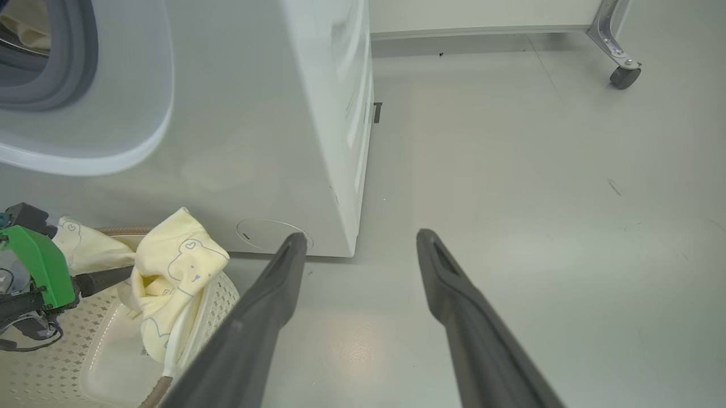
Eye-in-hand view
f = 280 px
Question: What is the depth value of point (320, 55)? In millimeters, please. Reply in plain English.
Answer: The estimated depth of point (320, 55) from the camera is 228 millimeters.

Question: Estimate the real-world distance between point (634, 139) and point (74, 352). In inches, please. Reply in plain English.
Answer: The distance separating point (634, 139) and point (74, 352) is roughly 42.8 inches.

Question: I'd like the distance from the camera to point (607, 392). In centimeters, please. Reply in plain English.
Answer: Looking through the camera, point (607, 392) is about 32.4 centimeters away.

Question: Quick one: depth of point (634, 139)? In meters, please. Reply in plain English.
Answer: From the viewpoint of this photo, point (634, 139) is 0.569 meters away.

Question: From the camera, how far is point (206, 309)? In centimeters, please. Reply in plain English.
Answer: The camera is separated from point (206, 309) by 30.8 centimeters.

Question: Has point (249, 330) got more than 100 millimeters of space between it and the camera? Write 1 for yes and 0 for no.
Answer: 0

